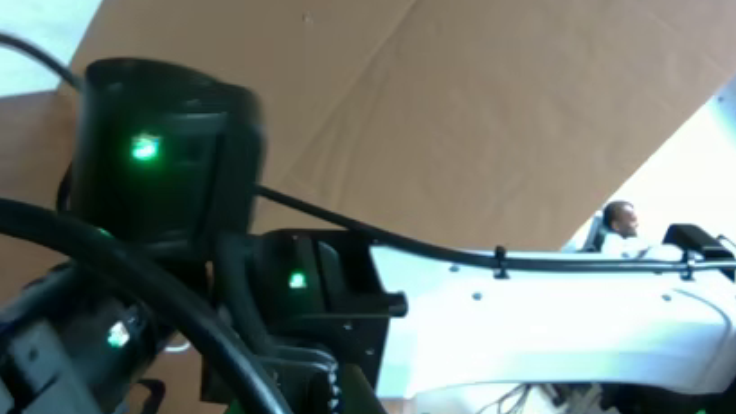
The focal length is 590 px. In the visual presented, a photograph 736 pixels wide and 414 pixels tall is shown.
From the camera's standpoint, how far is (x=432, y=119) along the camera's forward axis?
0.894 metres

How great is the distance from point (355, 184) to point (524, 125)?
269 millimetres

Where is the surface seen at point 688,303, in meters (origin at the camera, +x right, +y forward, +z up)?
(0.144, 0.281, -0.043)

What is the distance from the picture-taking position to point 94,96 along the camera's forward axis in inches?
7.15

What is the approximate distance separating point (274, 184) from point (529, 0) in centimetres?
47.0

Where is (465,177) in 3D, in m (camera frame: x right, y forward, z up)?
(0.145, 0.914, 0.046)

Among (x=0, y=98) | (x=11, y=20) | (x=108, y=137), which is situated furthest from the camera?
(x=0, y=98)

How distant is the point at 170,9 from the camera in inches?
35.24

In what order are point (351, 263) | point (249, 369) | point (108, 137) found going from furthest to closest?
point (351, 263), point (108, 137), point (249, 369)

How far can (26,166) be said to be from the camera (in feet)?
2.457

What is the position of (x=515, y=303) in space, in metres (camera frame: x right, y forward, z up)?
(0.062, 0.261, -0.041)

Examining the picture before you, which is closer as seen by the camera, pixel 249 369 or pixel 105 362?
pixel 249 369

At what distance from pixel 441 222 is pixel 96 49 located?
0.638 meters

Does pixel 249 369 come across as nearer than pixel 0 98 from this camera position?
Yes

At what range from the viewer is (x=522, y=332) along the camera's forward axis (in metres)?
0.259

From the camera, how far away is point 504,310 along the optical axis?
10.15 inches

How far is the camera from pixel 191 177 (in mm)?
189

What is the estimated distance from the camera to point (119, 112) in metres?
0.178

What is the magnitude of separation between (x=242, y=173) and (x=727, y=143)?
9.425 ft

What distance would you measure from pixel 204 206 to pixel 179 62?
0.800m

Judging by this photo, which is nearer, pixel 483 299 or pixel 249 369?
pixel 249 369

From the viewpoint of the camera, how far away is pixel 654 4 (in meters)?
0.811

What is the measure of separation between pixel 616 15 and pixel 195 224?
2.568 feet
